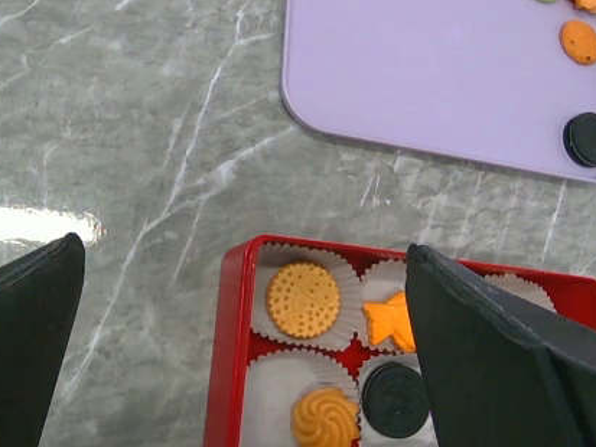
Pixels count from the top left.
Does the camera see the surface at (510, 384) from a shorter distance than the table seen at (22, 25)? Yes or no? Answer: yes
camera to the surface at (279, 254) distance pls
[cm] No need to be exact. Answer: 36 centimeters
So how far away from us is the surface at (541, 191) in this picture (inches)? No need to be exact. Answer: 18 inches
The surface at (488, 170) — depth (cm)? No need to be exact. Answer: 45 centimeters
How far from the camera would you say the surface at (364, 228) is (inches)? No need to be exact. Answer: 16 inches
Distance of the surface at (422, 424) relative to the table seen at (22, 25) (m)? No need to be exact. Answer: 0.36 meters
